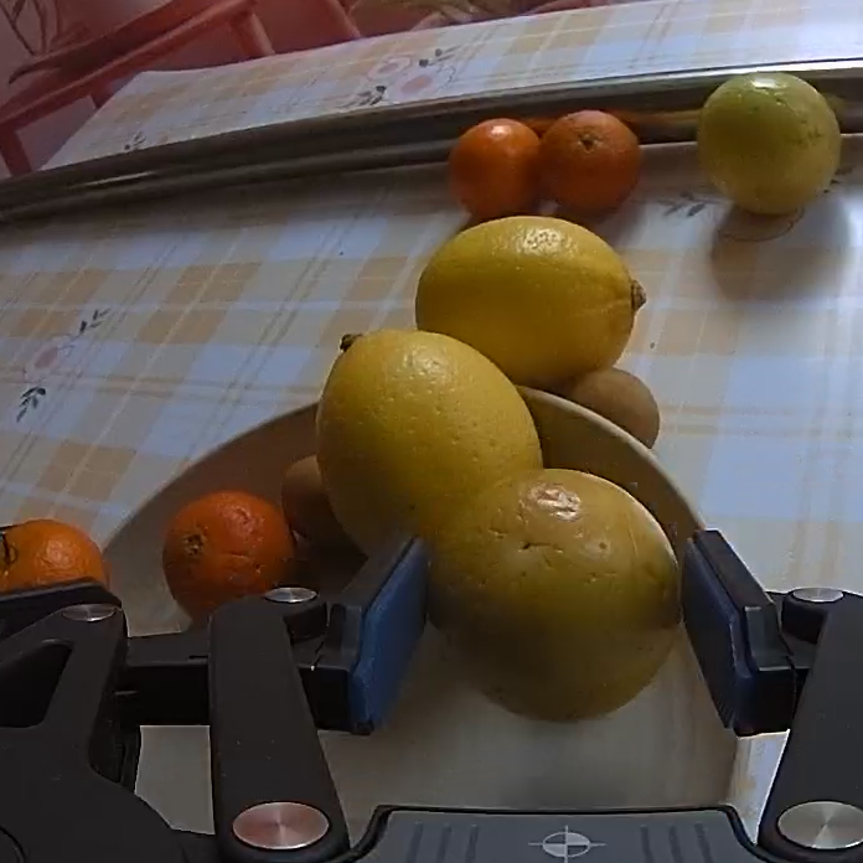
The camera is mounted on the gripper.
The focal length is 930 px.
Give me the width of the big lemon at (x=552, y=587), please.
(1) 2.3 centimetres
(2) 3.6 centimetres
(2)
